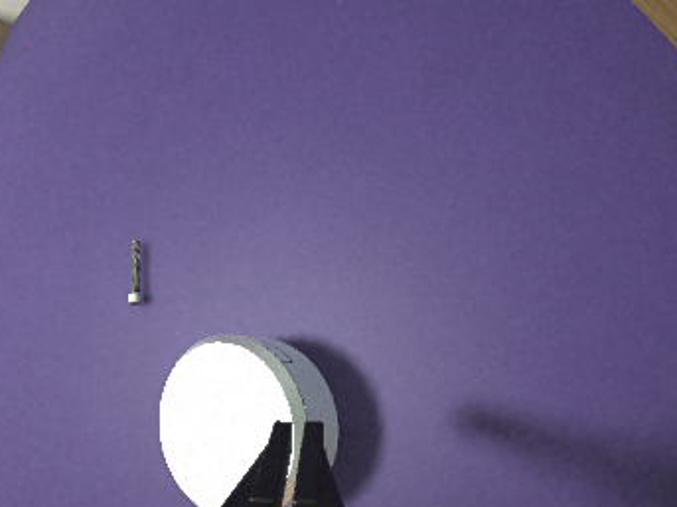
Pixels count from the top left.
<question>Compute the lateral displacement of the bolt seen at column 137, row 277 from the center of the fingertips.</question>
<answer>left 0.118 m</answer>
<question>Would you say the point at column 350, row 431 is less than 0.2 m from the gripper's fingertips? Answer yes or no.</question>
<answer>yes</answer>
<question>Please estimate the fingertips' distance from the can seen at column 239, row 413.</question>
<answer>about 0.053 m</answer>
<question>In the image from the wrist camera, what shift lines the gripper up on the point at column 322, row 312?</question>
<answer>right 0.005 m, then up 0.022 m</answer>
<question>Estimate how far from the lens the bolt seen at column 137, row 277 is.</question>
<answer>about 0.253 m</answer>
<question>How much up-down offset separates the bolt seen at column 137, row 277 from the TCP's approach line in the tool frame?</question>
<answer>up 0.033 m</answer>
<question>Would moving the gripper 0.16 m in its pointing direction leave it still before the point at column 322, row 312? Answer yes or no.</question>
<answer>no</answer>
